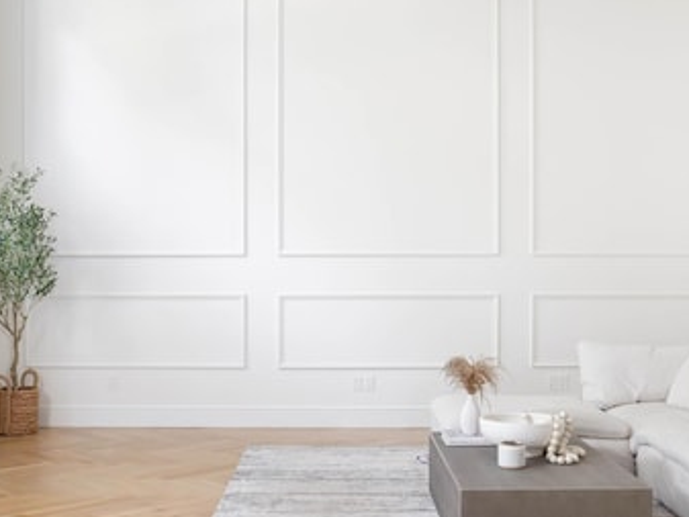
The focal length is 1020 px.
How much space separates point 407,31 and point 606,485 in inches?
181

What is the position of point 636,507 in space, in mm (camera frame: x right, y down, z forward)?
(1067, 908, 3780)

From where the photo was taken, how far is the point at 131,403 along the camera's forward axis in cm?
757

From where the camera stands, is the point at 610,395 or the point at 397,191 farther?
the point at 397,191

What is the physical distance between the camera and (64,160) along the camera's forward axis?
7.53 metres

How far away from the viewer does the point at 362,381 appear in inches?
299

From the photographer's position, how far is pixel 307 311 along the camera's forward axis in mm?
7596

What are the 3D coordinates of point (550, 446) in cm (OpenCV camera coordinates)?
(86, 78, 429)

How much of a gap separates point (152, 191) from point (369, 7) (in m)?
2.12

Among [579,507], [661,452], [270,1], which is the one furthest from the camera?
[270,1]

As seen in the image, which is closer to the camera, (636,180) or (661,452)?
(661,452)

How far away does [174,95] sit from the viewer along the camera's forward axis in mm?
7548

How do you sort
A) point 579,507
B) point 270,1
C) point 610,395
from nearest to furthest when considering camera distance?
point 579,507 → point 610,395 → point 270,1

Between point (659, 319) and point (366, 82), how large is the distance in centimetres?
282

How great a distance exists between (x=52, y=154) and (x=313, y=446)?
2.93m

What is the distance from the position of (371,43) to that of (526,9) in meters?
1.20

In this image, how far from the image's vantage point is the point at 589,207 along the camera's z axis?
7.67 meters

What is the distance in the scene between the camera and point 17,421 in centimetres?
712

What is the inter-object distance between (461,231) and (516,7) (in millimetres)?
1747

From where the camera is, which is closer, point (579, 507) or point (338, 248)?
point (579, 507)

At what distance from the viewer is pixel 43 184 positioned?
7.54 metres

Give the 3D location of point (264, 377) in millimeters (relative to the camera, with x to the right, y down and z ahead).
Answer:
(-590, 874, 7598)

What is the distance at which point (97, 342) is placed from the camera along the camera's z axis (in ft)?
24.8
